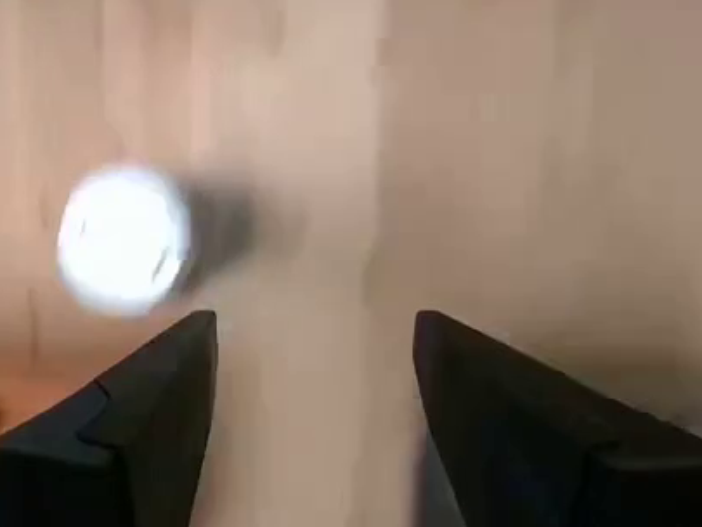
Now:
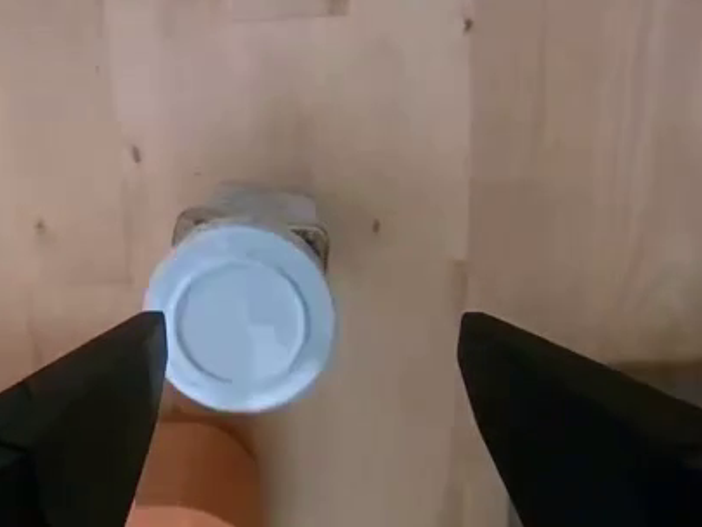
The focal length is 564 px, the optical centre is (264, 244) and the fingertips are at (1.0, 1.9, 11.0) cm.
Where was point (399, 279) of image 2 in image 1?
[318, 272]
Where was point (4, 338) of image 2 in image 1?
[9, 299]
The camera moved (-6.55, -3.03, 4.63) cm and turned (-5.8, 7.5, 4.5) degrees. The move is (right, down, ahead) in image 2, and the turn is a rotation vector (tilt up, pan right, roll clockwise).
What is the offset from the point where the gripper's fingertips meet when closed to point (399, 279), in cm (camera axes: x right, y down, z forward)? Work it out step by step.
Match in image 1: (318, 272)
Lens distortion: small
Without the rotation = (318, 272) rotated by (5.8, -7.5, -4.5) degrees = (244, 213)
Disparity in x = 244 - 399 = -155 px
Pixels from centre = 244 - 264 = -20 px
Depth = (focal length × move right - pixels from centre × move ahead) / disparity = (564 × (-6.55) - (-20) × 4.63) / (-155) = (-3694.2 - (-92.6)) / (-155) = -3601.6 / (-155) = 23.2 cm
Right of the camera = (x - centre x) × depth / focal length = (399 - 264) × 23.2 / 564 = 5.6 cm
Down from the camera = (y - centre y) × depth / focal length = (279 - 244) × 23.2 / 564 = 1.4 cm
Offset = (right, down, depth) - fingertips = (5.6, 1.4, 23.2) - (1.0, 1.9, 11.0) = (4.6, -0.5, 12.2) cm
Would the fingertips close on that exact spot? no
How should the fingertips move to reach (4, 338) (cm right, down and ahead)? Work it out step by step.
Match in image 1: (9, 299)
Lens distortion: small
Without the rotation = (9, 299) rotated by (5.8, -7.5, -4.5) degrees = (-81, 268)
Disparity in x = -81 - 4 = -85 px
Pixels from centre = -81 - 264 = -345 px
Depth = (focal length × move right - pixels from centre × move ahead) / disparity = (564 × (-6.55) - (-345) × 4.63) / (-85) = (-3694.2 - (-1597.35)) / (-85) = -2096.85 / (-85) = 24.7 cm
Right of the camera = (x - centre x) × depth / focal length = (4 - 264) × 24.7 / 564 = -11.4 cm
Down from the camera = (y - centre y) × depth / focal length = (338 - 244) × 24.7 / 564 = 4.1 cm
Offset = (right, down, depth) - fingertips = (-11.4, 4.1, 24.7) - (1.0, 1.9, 11.0) = (-12.4, 2.2, 13.7) cm
Would the fingertips close on that exact spot? no
